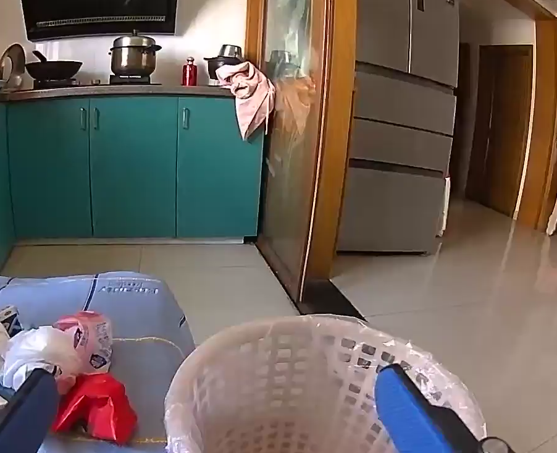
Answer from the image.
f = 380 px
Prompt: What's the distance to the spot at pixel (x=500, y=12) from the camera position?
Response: Looks like 346.0 cm.

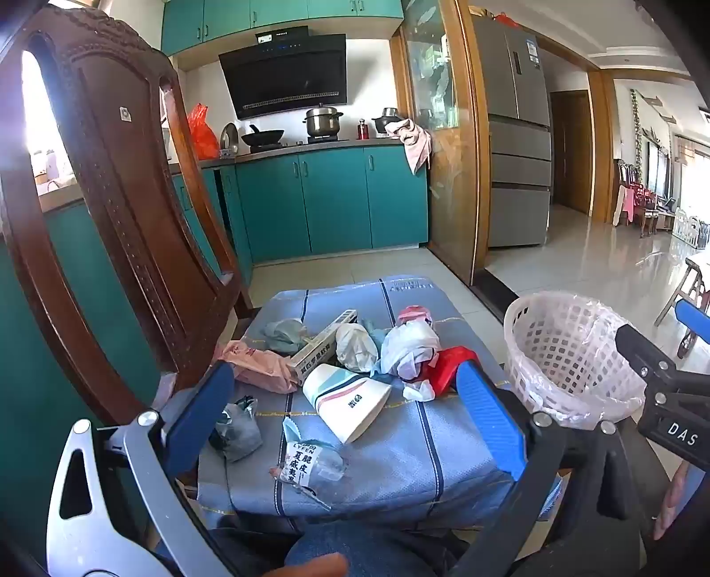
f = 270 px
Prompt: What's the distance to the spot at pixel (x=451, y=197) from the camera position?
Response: Looks like 145.2 cm.

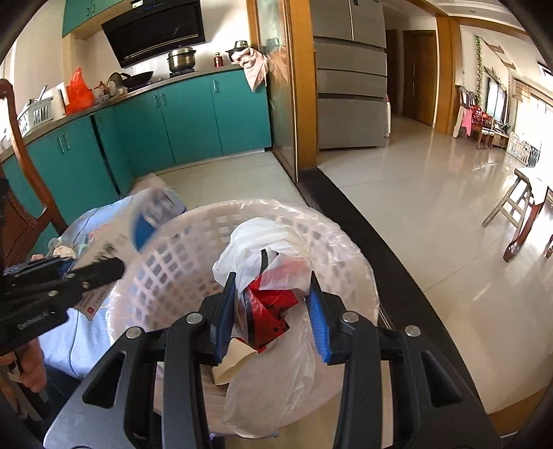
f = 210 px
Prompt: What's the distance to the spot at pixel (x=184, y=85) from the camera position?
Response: Looks like 125.1 cm.

